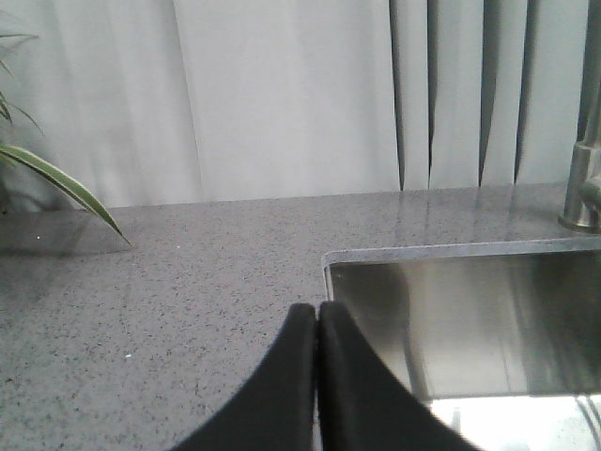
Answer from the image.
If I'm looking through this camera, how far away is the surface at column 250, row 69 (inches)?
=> ~24.2in.
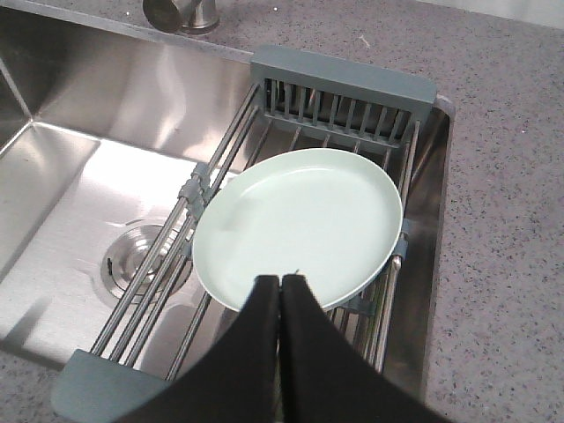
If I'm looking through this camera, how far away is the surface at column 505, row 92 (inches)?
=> ~17.7in.
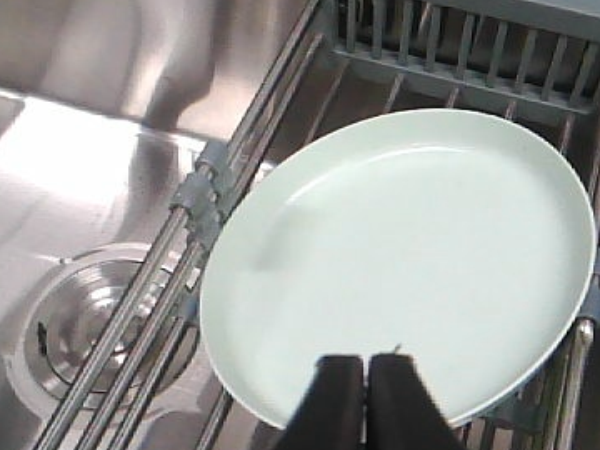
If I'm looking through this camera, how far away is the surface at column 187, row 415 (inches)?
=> ~19.8in.
